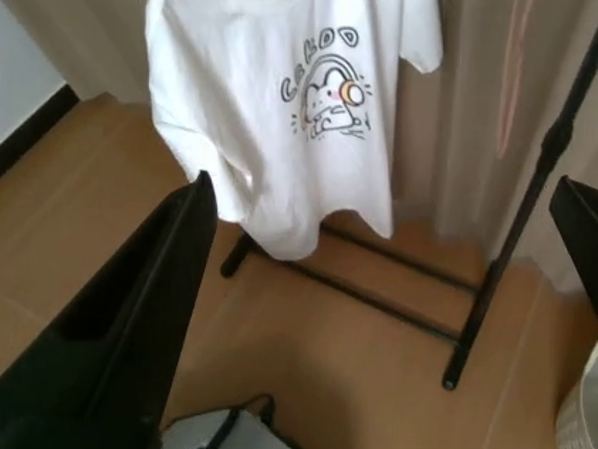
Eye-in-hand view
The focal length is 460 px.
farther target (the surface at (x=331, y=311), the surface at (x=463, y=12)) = surface at (x=331, y=311)
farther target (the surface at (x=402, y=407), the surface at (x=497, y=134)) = surface at (x=402, y=407)
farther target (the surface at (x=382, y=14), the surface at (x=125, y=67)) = surface at (x=125, y=67)
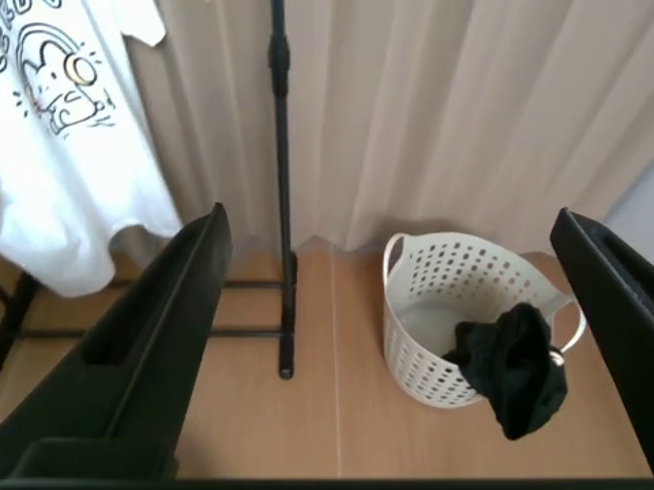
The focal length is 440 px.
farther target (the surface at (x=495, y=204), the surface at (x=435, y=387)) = surface at (x=495, y=204)
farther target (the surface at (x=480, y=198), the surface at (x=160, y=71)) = surface at (x=480, y=198)
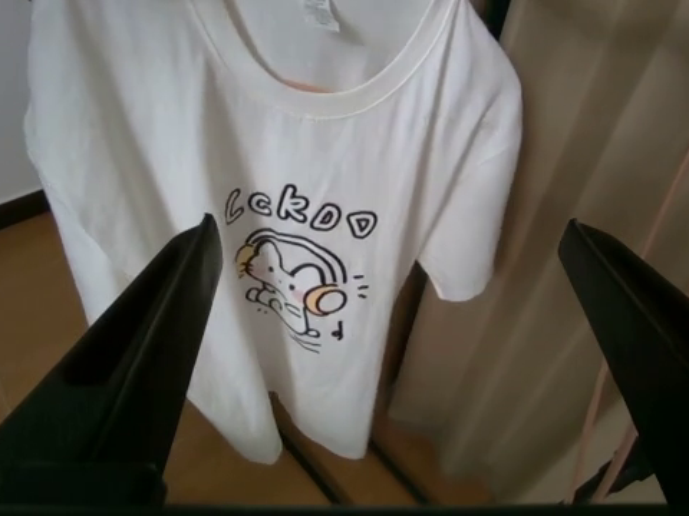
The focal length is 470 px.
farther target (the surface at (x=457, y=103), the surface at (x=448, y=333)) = surface at (x=448, y=333)
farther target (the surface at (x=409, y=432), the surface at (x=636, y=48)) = surface at (x=409, y=432)
